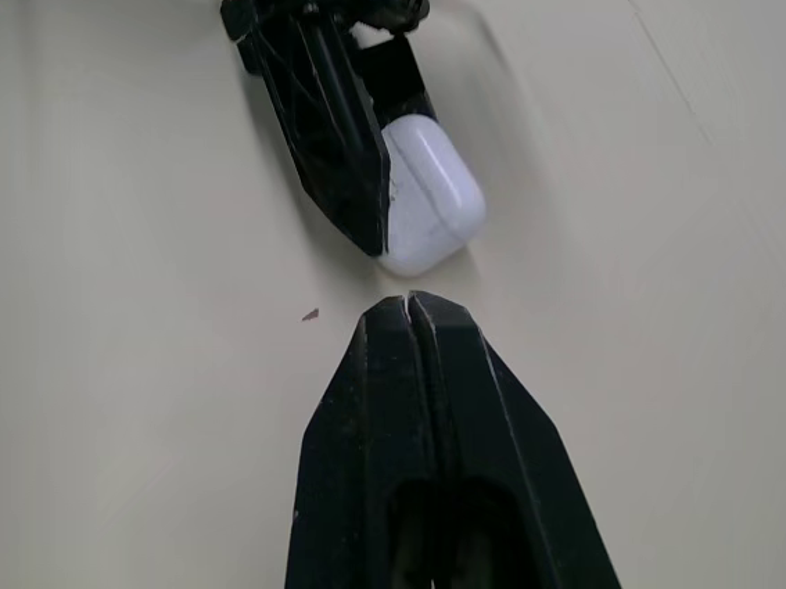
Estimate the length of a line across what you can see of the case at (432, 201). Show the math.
Physical size ~ 5.2 cm
Opposite edges: (431, 267), (435, 121)
Size in pixels = sqrt((435 - 431)**2 + (267 - 121)**2) = 146 px
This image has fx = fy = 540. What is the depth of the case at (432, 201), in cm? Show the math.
Depth = focal length * physical size / size in pixels = 540 * 5.2 / 146 = 19.2 cm
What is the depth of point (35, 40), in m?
0.20
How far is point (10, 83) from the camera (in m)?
0.19
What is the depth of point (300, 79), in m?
0.17
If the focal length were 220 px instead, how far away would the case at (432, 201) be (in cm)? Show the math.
Depth = focal length * physical size / size in pixels = 220 * 5.2 / 146 = 7.8 cm
